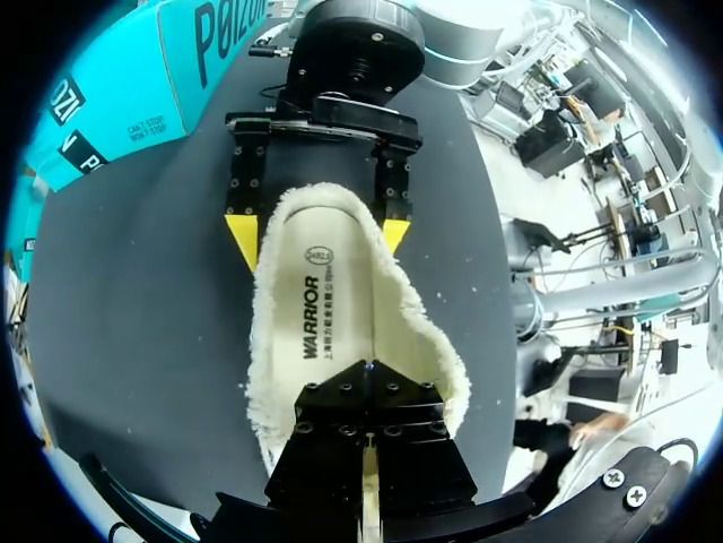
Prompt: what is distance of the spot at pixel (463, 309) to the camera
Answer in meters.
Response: Looks like 0.208 m.

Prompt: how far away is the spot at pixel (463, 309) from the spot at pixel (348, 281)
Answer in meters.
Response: About 0.121 m apart.

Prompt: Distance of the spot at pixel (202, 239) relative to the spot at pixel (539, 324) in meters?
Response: Just about 1.086 m.

